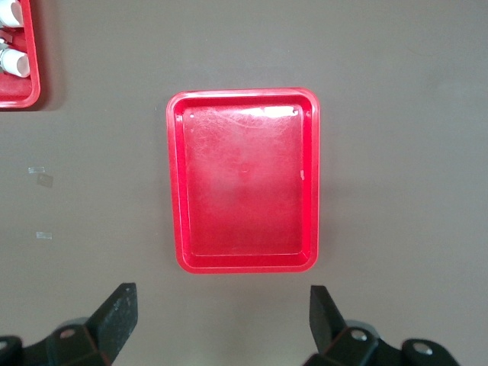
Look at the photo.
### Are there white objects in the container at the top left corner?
Yes, there are.

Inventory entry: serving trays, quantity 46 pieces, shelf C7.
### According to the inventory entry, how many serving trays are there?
The entry lists 46 pieces.

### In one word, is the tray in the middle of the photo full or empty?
Empty

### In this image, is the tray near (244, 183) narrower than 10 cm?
no

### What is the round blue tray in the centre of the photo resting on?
The tray in the centre is red and rectangular, not round and blue, and it rests on a plain grey surface.

